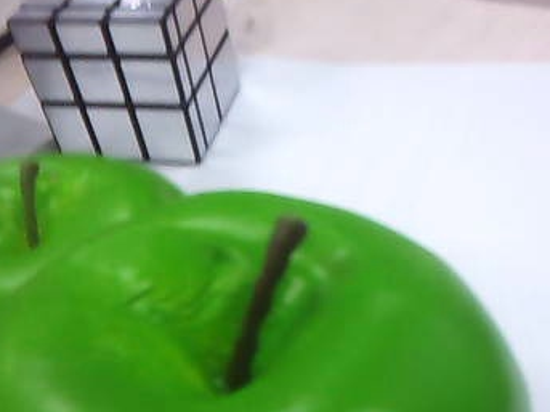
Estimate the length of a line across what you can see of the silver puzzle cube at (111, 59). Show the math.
Physical size ≈ 8.1 cm
Edges: (24, 65), (233, 52)
Size in the image = √((233 - 24)² + (65 - 52)²) = 209 px
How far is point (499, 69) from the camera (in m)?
0.301
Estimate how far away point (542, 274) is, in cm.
21.6
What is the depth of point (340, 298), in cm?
8.7
